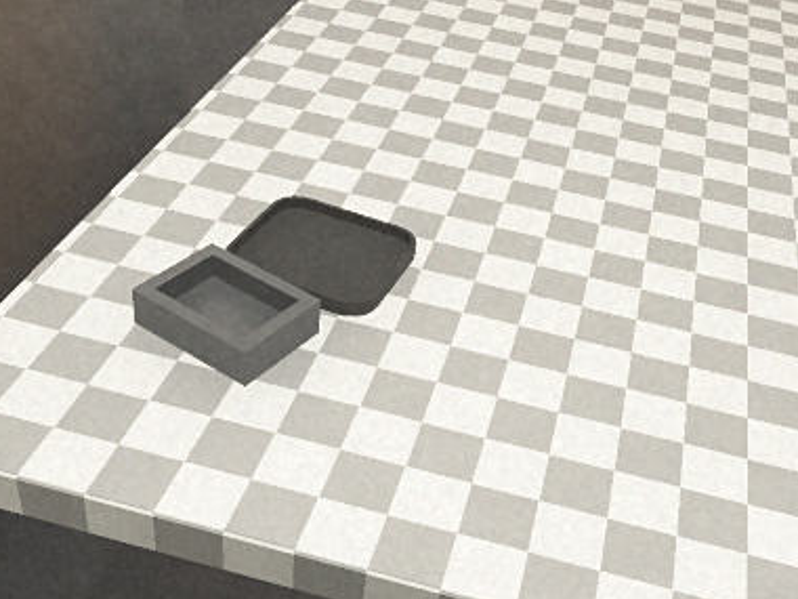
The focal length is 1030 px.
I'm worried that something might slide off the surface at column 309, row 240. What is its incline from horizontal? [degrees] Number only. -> 0
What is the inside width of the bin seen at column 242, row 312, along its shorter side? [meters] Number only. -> 0.048
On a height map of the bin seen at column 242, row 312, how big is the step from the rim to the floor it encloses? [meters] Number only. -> 0.016
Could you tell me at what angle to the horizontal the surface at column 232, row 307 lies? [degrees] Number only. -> 0
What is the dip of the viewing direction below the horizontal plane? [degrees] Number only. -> 36
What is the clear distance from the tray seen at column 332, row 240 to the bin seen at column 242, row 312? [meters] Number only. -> 0.006
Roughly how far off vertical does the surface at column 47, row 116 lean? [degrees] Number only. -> 0
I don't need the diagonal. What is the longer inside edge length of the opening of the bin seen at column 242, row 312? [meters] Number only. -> 0.068
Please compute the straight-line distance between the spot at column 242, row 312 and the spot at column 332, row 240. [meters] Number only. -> 0.106
